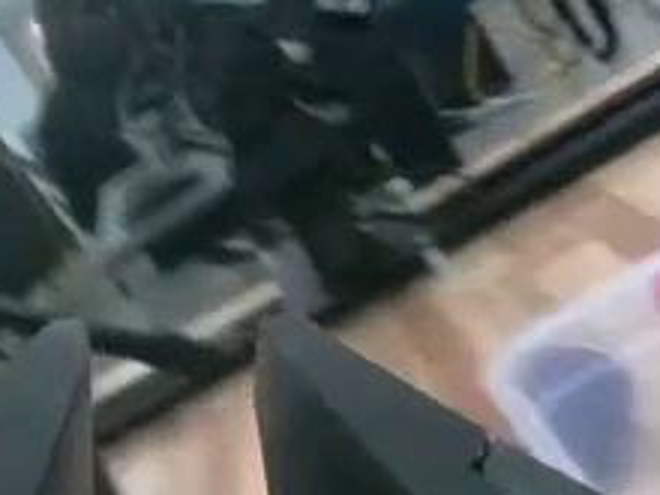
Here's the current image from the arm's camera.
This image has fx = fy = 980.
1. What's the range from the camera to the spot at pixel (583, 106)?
Looks like 0.861 m.
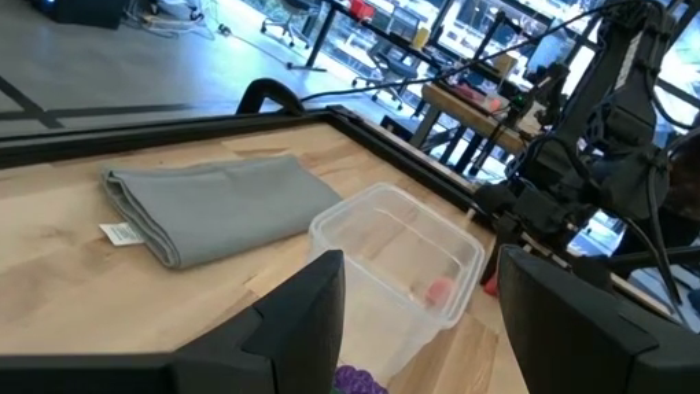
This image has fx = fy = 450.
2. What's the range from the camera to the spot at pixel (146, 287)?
Looks like 0.312 m.
